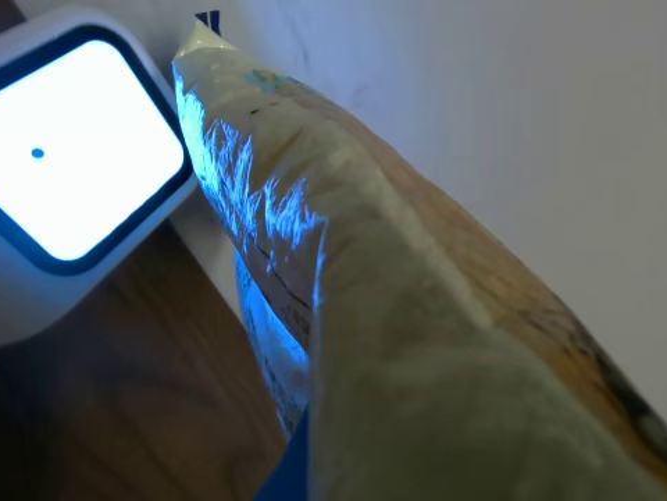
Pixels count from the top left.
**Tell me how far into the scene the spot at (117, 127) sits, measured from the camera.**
Estimated at 19.2cm.

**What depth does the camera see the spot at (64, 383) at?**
24.3cm from the camera.

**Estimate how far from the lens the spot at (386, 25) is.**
Approximately 21.0cm.

